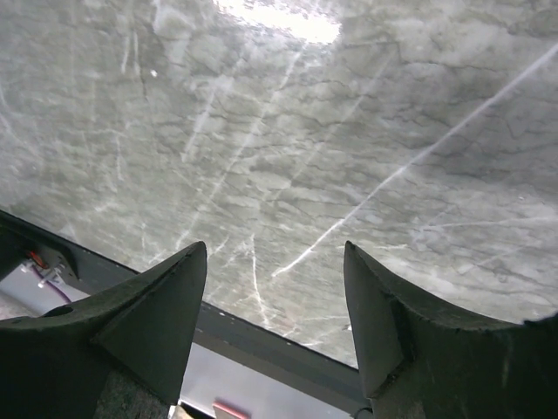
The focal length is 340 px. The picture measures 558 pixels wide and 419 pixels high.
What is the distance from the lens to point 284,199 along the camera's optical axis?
0.221m

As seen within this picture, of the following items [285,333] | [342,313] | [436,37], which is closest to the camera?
[436,37]

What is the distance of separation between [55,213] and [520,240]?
420mm

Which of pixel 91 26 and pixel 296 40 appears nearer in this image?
pixel 296 40

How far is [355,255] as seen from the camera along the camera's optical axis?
12.4 centimetres

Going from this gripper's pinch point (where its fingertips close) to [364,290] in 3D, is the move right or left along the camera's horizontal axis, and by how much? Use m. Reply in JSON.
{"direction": "right", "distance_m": 0.030}

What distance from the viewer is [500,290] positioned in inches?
7.99

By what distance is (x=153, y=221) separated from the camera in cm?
30.1

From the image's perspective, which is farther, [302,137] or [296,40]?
[302,137]

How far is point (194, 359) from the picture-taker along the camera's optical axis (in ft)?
1.707

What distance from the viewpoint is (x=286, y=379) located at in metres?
0.424

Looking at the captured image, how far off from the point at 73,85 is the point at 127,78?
0.051 meters

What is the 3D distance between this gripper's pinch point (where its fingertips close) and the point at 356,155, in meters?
0.068

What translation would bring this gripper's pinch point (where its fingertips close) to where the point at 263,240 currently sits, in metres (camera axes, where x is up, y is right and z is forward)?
(-0.006, -0.011, 0.109)

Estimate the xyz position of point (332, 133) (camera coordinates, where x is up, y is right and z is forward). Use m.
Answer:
(0.038, 0.024, 0.175)

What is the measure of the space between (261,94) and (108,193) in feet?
0.631

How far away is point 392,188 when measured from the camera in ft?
0.603

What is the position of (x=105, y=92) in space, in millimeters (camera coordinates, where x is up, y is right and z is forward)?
(74, -115, 216)

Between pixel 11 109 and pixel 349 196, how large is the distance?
0.893 ft

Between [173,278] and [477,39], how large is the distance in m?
0.137

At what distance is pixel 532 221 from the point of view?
0.166 m

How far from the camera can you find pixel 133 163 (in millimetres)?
256

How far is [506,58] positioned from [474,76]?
0.012m

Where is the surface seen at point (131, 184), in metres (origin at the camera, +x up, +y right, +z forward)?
(0.019, -0.125, 0.275)

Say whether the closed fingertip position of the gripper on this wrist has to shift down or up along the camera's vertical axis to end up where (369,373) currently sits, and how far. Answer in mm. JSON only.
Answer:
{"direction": "down", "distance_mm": 30}

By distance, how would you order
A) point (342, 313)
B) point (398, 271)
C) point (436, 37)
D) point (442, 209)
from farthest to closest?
1. point (342, 313)
2. point (398, 271)
3. point (442, 209)
4. point (436, 37)

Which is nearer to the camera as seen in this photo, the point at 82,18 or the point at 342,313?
the point at 82,18
